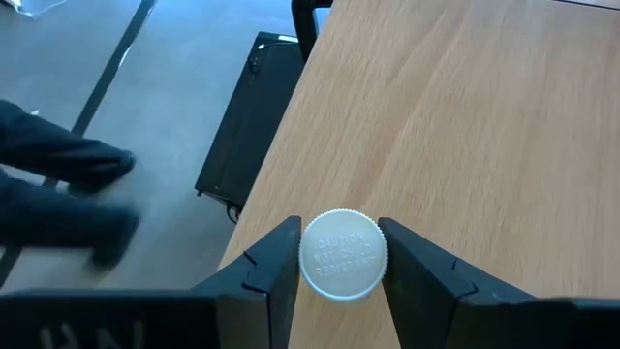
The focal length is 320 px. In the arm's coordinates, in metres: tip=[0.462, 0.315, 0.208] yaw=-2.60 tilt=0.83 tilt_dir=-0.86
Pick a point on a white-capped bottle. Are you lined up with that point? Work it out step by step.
White-capped bottle: pixel (345, 254)
Going straight down, the gripper lands at: (341, 232)
Gap right in the image ≈ 0.002 m
Gap up in the image ≈ -0.012 m
Image right, in the arm's axes = (cos(yaw), sin(yaw)) = (cos(-2.60), sin(-2.60)) = (-0.857, -0.516)
Image up, in the arm's axes = (-sin(yaw), cos(yaw)) = (0.516, -0.857)
Move = gap right × image right + gap up × image up = 0.002 × (-0.857, -0.516) + (-0.012) × (0.516, -0.857) = (-0.008, 0.009) m
Target = tip + move = (0.462, 0.315) + (-0.008, 0.009) = (0.454, 0.324) m
Distance to move = √((-0.008)² + 0.009²) = 0.012 m
Lined up (within 0.02 m)? 0.012 < 0.02, so yes
